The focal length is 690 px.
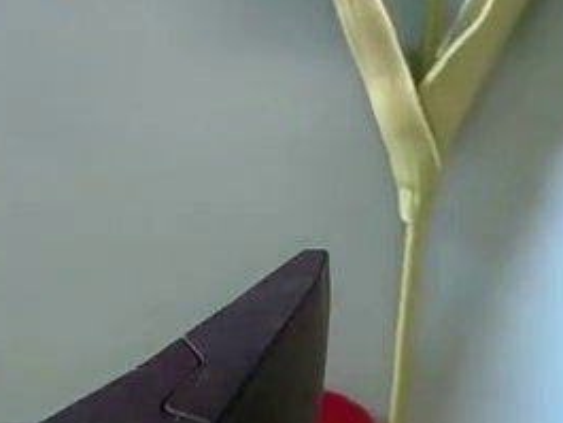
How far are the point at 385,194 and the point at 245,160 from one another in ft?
0.153

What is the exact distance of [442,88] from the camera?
19.4 cm

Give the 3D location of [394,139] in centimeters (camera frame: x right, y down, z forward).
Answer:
(3.4, -2.2, 20.4)

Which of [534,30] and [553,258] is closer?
[534,30]

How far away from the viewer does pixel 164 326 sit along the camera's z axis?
0.877ft

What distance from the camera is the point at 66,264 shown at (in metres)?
0.263

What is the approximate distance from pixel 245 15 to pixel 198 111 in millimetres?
35

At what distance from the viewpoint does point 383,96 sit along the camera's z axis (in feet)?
0.651

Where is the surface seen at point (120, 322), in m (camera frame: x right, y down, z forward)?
(-0.057, 0.040, 0.270)

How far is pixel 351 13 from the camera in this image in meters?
0.191

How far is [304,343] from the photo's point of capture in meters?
0.086

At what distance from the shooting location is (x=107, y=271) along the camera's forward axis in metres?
0.261

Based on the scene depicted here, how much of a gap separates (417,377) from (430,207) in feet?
0.232

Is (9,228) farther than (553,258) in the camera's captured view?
Yes

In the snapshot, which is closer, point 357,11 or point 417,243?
point 357,11

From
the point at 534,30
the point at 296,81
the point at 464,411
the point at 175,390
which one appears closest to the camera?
the point at 175,390

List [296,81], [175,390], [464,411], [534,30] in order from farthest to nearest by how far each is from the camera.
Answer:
[464,411]
[296,81]
[534,30]
[175,390]

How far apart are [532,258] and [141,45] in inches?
5.54

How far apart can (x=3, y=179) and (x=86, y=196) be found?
28 mm

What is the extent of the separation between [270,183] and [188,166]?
0.090 ft

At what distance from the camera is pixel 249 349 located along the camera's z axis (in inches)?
2.90

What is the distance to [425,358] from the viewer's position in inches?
9.73

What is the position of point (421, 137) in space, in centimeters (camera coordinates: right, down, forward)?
(4.2, -2.2, 20.2)
